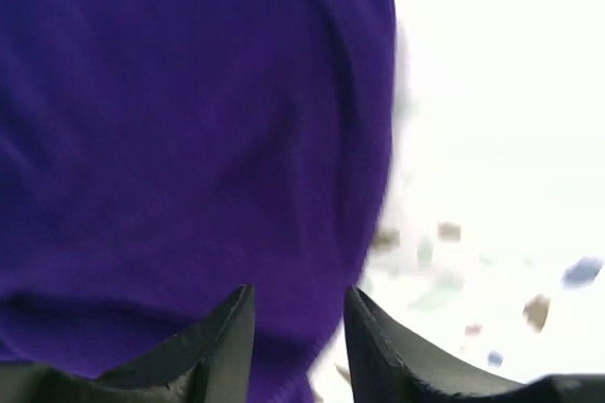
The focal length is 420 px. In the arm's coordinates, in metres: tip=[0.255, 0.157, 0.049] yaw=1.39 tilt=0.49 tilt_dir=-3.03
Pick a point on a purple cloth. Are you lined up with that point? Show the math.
Purple cloth: pixel (169, 146)
Where the gripper would land: (313, 247)
Error right in the picture: about -0.061 m
Error up in the picture: about 0.045 m
Picture right, in the arm's axes = (cos(yaw), sin(yaw)) = (cos(1.39), sin(1.39)) = (0.180, 0.984)
Picture up, in the arm's axes = (-sin(yaw), cos(yaw)) = (-0.984, 0.180)
Move = error right * picture right + error up * picture up = -0.061 * (0.180, 0.984) + 0.045 * (-0.984, 0.180) = (-0.055, -0.052) m
Goal = tip + move = (0.255, 0.157) + (-0.055, -0.052) = (0.200, 0.105) m
Length of the move = sqrt((-0.055)^2 + (-0.052)^2) = 0.076 m
Lined up (within 0.02 m)? 0.076 >= 0.02, so no
